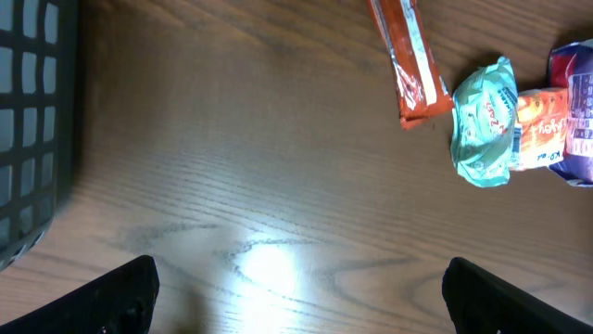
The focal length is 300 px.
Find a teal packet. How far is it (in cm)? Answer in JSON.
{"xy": [485, 96], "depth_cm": 26.2}
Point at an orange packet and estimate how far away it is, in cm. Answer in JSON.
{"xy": [542, 105], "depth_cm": 27.2}
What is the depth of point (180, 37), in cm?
27.1
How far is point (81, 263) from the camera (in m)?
0.313
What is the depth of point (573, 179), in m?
0.291
